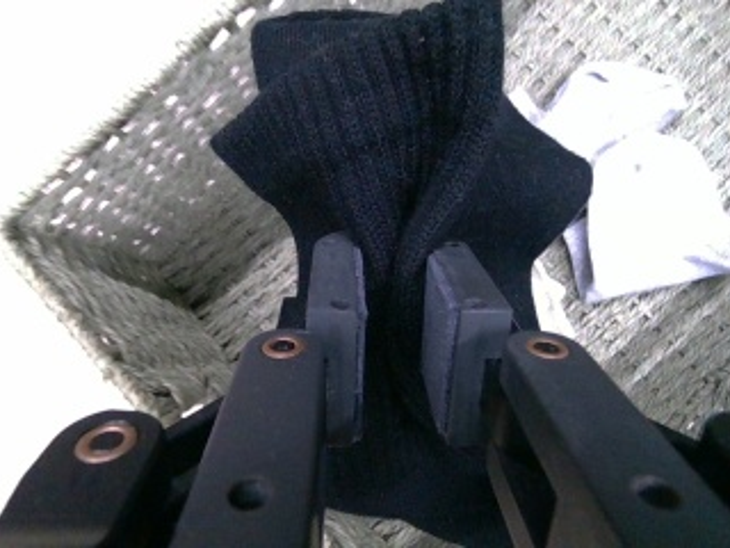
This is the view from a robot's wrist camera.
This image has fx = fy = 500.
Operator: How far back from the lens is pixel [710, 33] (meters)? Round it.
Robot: About 0.28 m
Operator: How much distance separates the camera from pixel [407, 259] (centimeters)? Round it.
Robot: About 10 cm
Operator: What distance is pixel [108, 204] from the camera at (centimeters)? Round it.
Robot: About 20 cm
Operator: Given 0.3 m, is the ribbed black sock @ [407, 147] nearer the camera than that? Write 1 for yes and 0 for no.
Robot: 1
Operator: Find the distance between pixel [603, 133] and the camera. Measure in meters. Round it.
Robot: About 0.25 m
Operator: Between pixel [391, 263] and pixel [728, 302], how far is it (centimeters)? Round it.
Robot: About 24 cm
